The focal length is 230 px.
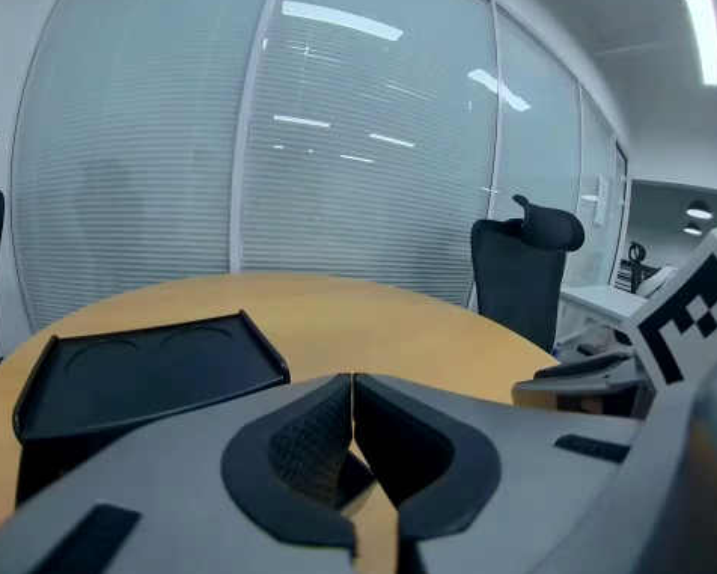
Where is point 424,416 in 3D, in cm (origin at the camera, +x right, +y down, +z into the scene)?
(2.2, 4.4, 7.2)

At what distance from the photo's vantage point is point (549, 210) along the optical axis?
1.910ft

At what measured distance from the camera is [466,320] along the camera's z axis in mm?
550

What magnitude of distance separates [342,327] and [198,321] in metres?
0.27

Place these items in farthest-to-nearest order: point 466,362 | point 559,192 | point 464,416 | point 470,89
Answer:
point 559,192, point 470,89, point 466,362, point 464,416

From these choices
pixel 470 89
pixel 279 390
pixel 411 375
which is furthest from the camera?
pixel 470 89

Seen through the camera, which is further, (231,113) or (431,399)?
(231,113)

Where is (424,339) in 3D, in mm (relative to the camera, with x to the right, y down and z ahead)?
(130, 106, 442)

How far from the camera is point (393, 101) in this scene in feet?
2.25

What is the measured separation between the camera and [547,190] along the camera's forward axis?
1110mm

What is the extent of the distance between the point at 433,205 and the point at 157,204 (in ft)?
3.32

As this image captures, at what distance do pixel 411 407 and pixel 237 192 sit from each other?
75.8 cm

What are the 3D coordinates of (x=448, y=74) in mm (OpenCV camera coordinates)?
(391, -890, 700)

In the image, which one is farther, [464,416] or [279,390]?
[279,390]

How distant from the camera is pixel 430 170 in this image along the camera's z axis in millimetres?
823

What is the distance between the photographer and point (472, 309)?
1.16 meters

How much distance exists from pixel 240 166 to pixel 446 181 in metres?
0.79

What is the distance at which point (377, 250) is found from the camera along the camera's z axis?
0.86 meters

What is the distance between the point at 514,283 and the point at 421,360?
0.56m

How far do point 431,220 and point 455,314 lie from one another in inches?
18.55

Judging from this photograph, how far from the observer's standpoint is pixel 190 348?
20.2 cm

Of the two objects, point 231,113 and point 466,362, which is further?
point 231,113

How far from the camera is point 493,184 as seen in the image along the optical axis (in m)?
0.94
